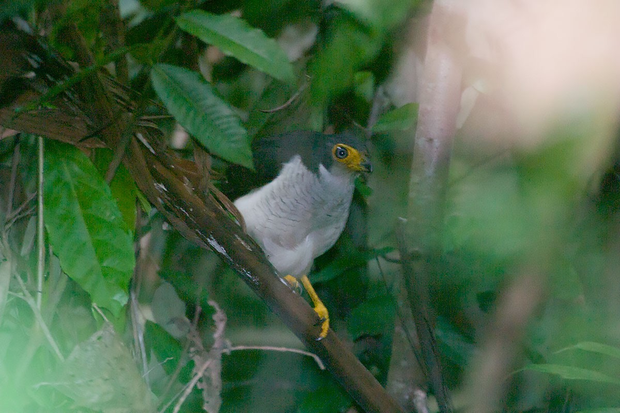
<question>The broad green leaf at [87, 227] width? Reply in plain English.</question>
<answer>Around 8.0 cm, I'd say.</answer>
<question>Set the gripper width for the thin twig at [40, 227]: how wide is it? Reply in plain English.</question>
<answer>About 0.7 cm across.</answer>
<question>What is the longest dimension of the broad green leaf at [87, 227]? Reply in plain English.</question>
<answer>It's about 19.5 cm long.</answer>
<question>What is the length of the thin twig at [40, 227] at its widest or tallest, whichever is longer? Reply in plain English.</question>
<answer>20.5 cm or so.</answer>
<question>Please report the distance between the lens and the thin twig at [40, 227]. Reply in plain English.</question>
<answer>Close to 92.1 cm.</answer>
